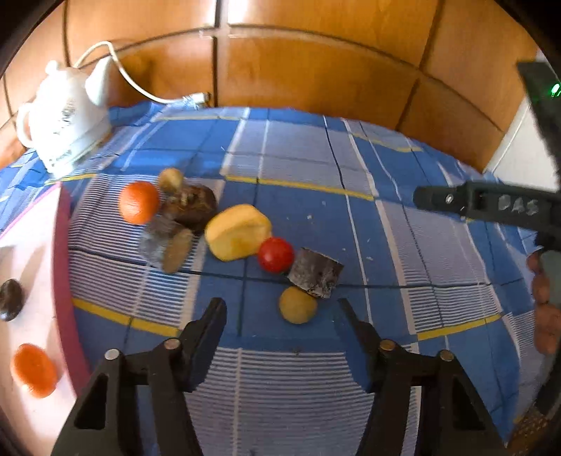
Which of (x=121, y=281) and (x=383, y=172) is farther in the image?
(x=383, y=172)

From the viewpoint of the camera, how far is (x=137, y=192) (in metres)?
0.14

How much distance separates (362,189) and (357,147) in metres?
0.10

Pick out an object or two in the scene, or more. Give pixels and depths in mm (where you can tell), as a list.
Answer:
- white electric kettle (67, 118)
- blue checked cloth (302, 165): 239 mm
- orange fruit (34, 370)
- dark brown fruit (191, 205): 155 mm
- small yellow round fruit (298, 304): 128 mm
- big yellow fruit (238, 232): 151 mm

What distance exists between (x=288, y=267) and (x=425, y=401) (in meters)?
0.12

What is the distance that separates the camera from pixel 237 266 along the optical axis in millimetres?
158

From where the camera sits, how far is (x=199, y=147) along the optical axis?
0.778 ft

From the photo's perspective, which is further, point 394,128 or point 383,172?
point 394,128

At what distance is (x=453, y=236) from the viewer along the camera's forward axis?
8.47 inches

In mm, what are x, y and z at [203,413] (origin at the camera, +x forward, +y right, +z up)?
(93, -45, -100)

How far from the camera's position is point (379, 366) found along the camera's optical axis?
0.213 feet

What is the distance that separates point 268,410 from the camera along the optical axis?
10.1 cm

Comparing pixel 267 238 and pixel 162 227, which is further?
pixel 267 238

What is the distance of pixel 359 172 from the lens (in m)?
0.25

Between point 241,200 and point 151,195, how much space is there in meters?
0.08

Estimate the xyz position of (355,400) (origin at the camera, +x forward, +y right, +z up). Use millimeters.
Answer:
(109, 50, -103)

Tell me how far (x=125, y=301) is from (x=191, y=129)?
9.98 inches

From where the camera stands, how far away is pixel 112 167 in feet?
0.66
